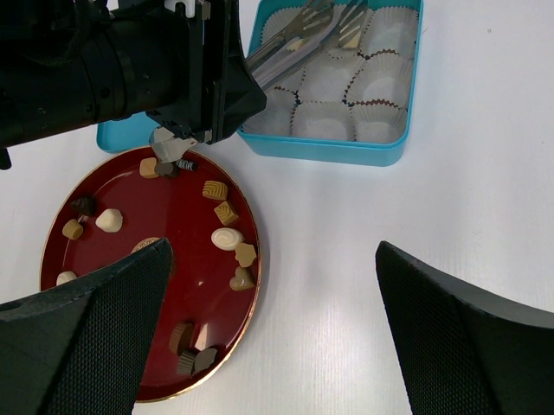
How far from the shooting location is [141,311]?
116mm

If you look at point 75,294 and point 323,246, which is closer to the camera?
point 75,294

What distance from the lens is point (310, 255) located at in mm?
381

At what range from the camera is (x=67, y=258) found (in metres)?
0.457

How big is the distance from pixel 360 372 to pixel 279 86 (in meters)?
0.329

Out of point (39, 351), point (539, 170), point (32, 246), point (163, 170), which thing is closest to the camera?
point (39, 351)

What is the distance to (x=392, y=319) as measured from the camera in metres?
0.127

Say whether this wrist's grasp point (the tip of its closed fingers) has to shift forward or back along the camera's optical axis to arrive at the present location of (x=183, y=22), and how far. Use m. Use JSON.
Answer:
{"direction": "forward", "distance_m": 0.044}

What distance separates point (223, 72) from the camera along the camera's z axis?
225mm

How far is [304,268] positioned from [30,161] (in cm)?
45.3

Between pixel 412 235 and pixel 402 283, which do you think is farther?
pixel 412 235

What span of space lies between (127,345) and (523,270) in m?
0.361

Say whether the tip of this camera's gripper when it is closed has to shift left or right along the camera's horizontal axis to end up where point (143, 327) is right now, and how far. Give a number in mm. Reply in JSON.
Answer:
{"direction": "left", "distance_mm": 45}

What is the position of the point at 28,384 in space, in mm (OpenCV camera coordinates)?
(-49, 35, 66)

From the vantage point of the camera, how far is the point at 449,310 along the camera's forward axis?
0.086 metres

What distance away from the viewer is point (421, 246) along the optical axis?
35.3 centimetres

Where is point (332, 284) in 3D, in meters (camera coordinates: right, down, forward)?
(0.059, 0.084, 0.369)

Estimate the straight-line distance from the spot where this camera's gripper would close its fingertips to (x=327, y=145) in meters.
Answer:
0.219

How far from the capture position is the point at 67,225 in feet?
1.464

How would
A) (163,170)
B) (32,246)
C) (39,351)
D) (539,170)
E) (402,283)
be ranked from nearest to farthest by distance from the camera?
1. (39,351)
2. (402,283)
3. (539,170)
4. (163,170)
5. (32,246)

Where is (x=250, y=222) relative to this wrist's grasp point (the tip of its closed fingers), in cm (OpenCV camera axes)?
(-2.9, 0.0, 24.4)

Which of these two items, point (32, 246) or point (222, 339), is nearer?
point (222, 339)

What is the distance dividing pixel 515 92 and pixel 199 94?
0.340m

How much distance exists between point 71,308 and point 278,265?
1.040 ft

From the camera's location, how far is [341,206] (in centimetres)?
38.3

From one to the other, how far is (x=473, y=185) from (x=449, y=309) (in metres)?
0.315

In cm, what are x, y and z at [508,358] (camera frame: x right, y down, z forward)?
(4.4, 2.9, 6.4)
